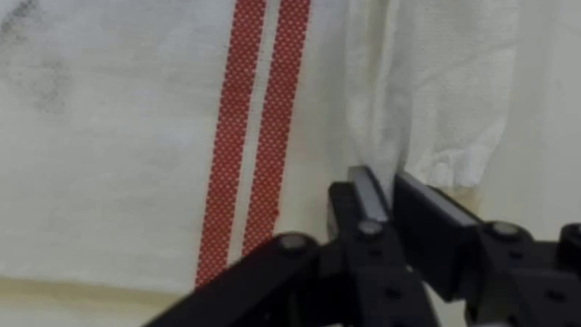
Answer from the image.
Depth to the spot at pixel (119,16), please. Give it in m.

0.175 m

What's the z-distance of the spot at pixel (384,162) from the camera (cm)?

16.6 cm

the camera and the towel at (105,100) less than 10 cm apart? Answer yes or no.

no

